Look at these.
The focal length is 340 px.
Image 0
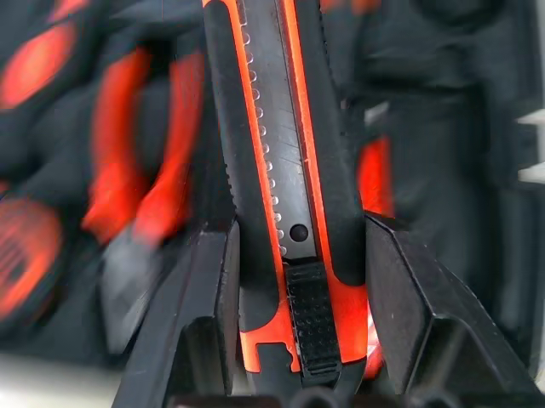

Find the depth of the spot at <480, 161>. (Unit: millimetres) 157 millimeters from the camera.
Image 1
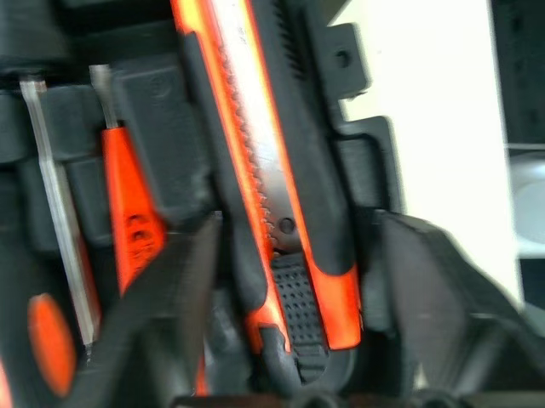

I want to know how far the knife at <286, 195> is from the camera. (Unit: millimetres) The knife at <286, 195> sits about 102 millimeters away.
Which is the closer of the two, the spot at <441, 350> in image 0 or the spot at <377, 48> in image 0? Closer: the spot at <441, 350> in image 0
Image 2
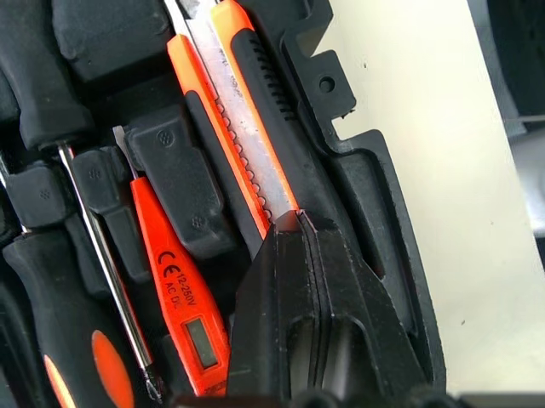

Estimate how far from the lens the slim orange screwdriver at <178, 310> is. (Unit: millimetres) The slim orange screwdriver at <178, 310> sits about 104 millimeters away.
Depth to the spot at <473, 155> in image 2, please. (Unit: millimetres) Roughly 111 millimeters.
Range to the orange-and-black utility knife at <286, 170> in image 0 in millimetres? It's 98 millimeters away.
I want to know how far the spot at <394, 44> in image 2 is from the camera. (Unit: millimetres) It's 108 millimeters away.
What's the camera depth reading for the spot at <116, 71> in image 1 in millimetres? 95 millimeters from the camera.
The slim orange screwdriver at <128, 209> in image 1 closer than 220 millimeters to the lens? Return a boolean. True
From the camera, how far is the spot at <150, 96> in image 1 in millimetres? Somewhere near 94 millimeters.
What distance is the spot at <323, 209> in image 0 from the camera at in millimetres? It's about 96 millimeters away.
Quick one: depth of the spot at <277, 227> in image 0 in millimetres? I'd estimate 96 millimeters.
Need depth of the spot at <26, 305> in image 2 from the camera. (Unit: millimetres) Maybe 109 millimeters.
